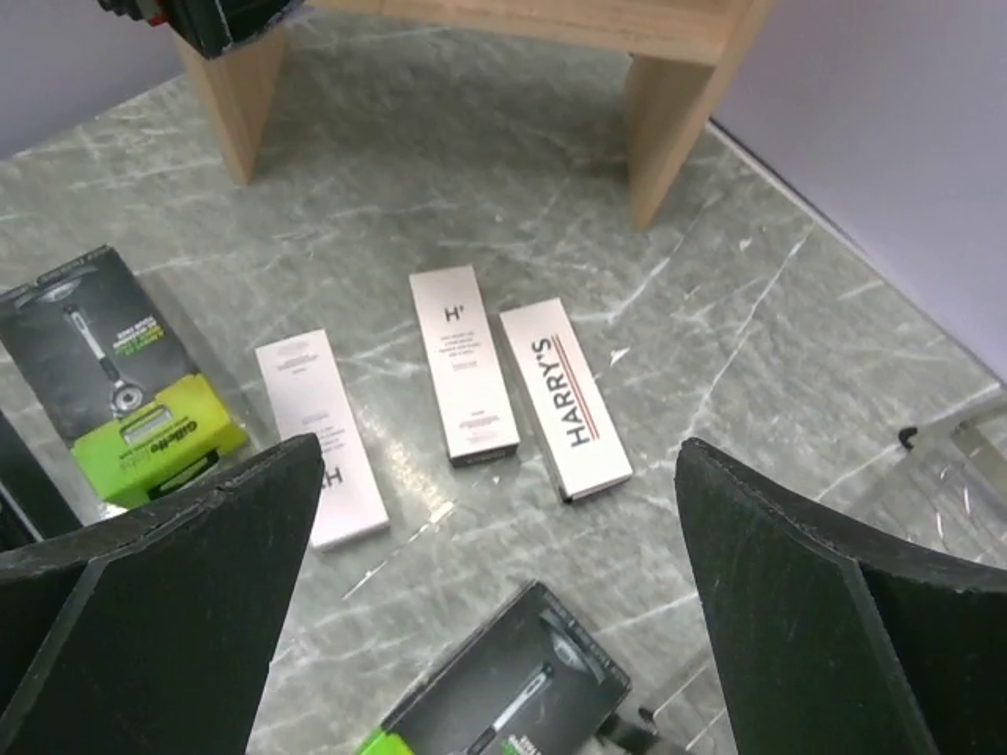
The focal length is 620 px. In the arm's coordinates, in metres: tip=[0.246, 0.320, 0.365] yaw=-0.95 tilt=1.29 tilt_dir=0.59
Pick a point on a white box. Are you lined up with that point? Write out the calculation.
White box: at (299, 368)
Where the gripper would land if it went straight down: (451, 582)
Gap right in the image: about -0.129 m
Gap up in the image: about 0.154 m
Image right, in the arm's axes = (cos(yaw), sin(yaw)) = (cos(-0.95), sin(-0.95)) = (0.582, -0.813)
Image up, in the arm's axes = (-sin(yaw), cos(yaw)) = (0.813, 0.582)
Move = gap right * image right + gap up * image up = -0.129 * (0.582, -0.813) + 0.154 * (0.813, 0.582) = (0.050, 0.195) m
Target = tip + move = (0.246, 0.320) + (0.050, 0.195) = (0.296, 0.515) m
Length of the move = sqrt(0.050^2 + 0.195^2) = 0.201 m
Lined up (within 0.02 m)? 0.201 >= 0.02, so no
